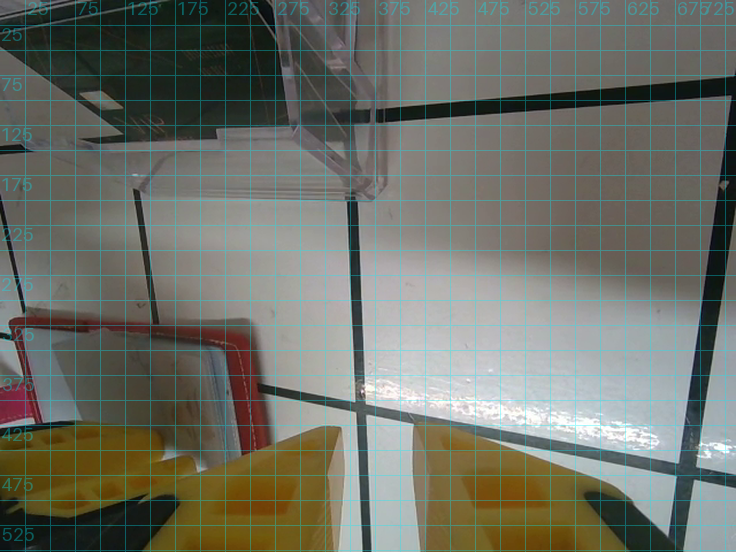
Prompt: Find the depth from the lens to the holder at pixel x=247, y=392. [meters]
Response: 0.178

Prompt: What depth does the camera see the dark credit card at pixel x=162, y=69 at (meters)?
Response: 0.119

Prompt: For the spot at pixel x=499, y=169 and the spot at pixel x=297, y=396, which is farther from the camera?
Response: spot at pixel x=297, y=396

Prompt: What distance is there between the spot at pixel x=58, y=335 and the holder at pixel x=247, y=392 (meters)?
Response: 0.116

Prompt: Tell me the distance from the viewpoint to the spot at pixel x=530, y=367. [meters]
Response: 0.136

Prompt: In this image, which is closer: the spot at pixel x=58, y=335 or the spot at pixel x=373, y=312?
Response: spot at pixel x=373, y=312

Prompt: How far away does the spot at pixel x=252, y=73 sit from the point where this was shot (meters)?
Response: 0.113

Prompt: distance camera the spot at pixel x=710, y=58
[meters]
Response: 0.103

